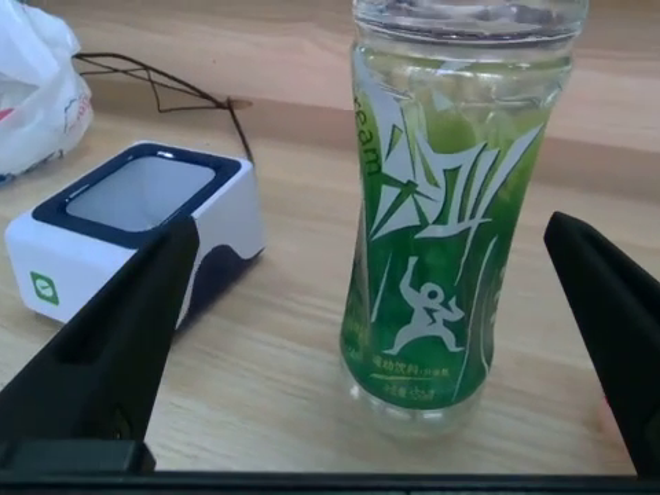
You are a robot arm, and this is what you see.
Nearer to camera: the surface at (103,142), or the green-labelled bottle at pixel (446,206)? green-labelled bottle at pixel (446,206)
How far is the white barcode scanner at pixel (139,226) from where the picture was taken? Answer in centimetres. 24.2
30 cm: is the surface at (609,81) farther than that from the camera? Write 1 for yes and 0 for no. 1
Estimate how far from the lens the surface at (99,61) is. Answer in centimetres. 72.8
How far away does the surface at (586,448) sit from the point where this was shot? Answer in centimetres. 20.1
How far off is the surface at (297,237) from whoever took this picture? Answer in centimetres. 34.6
